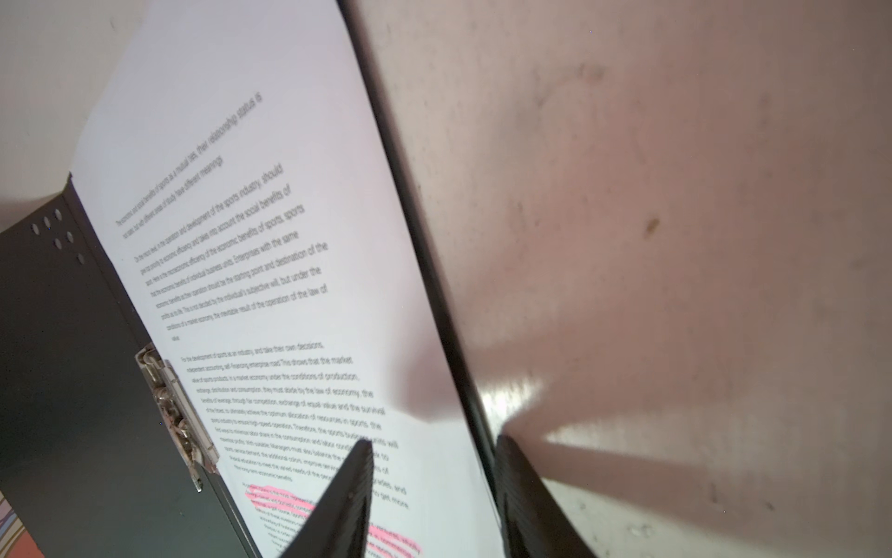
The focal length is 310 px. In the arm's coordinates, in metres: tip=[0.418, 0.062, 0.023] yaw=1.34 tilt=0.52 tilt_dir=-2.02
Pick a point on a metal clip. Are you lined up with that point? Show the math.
Metal clip: pixel (181, 419)
Going straight down, the gripper lands at: (445, 426)
Error right in the picture ≈ -0.205 m
Error up in the picture ≈ -0.087 m (measured in the arm's xy plane; from this camera angle, the point appears above the landing spot)
Picture right, in the arm's axes = (cos(yaw), sin(yaw)) = (cos(1.34), sin(1.34)) = (0.229, 0.973)
Picture up, in the arm's axes = (-sin(yaw), cos(yaw)) = (-0.973, 0.229)
Move = error right × picture right + error up × picture up = -0.205 × (0.229, 0.973) + (-0.087) × (-0.973, 0.229) = (0.038, -0.219) m
Goal = tip + move = (0.418, 0.062) + (0.038, -0.219) = (0.456, -0.157) m
Length of the move = √(0.038² + (-0.219)²) = 0.222 m
Lined up (within 0.02 m)? 0.222 ≥ 0.02, so no
